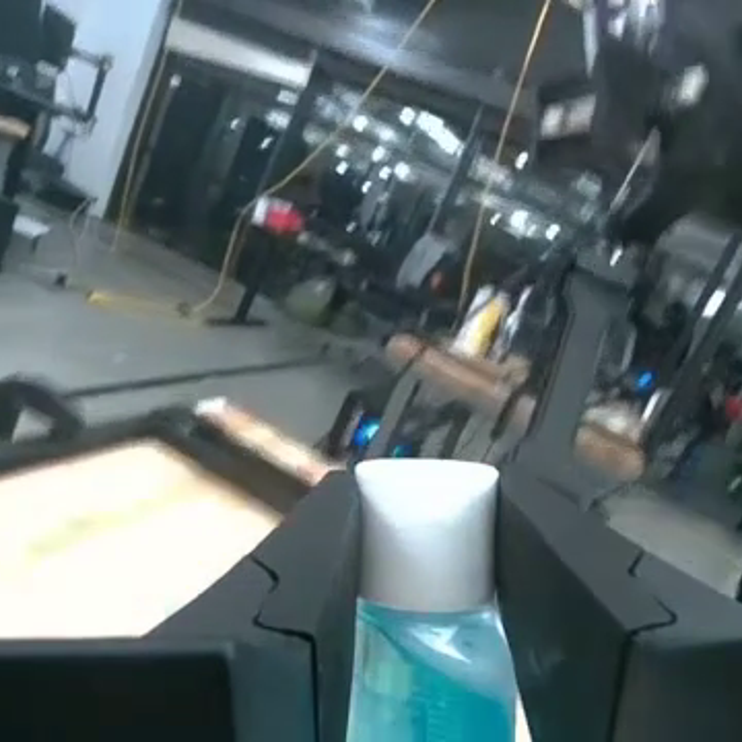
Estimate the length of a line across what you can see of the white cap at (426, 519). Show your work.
Physical size ≈ 2.1 cm
Edge pixels: (426, 460), (426, 611)
Size in the image = 611 - 460 = 151 px
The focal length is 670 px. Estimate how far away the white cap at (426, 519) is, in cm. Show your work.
Distance = focal length · physical size / size in the image = 670 · 2.1 / 151 = 9.3 cm
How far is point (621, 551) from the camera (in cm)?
7.5
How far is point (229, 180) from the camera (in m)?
4.87
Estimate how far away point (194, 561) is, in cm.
52.7
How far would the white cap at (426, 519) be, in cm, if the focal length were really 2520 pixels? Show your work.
Distance = focal length · physical size / size in the image = 2520 · 2.1 / 151 = 35.0 cm
